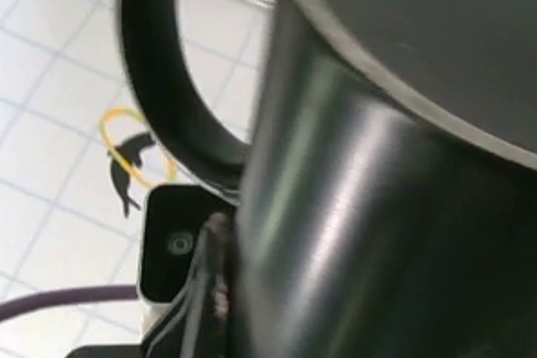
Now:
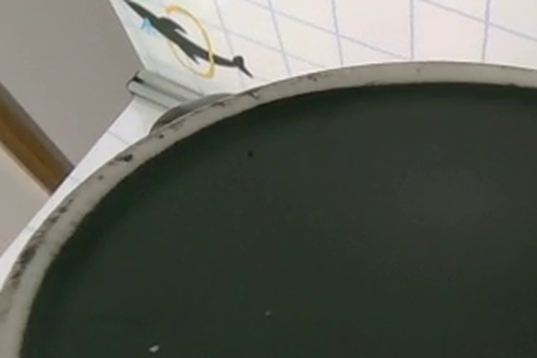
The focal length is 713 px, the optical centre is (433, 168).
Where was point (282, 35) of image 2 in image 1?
out of view
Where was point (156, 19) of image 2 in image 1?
out of view
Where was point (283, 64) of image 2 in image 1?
out of view
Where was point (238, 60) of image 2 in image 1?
out of view
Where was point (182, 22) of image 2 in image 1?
out of view
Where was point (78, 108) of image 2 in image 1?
out of view
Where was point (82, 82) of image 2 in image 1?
out of view
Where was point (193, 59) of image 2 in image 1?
out of view
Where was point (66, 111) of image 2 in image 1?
out of view
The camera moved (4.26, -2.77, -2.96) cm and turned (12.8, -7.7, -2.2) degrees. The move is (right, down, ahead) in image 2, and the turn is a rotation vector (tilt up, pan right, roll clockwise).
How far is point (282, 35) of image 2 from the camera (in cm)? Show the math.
Same point in image 1: out of view, so can't triangulate
Depth: about 74.6 cm
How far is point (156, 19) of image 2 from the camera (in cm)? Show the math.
Same point in image 1: out of view, so can't triangulate
Depth: about 84.3 cm
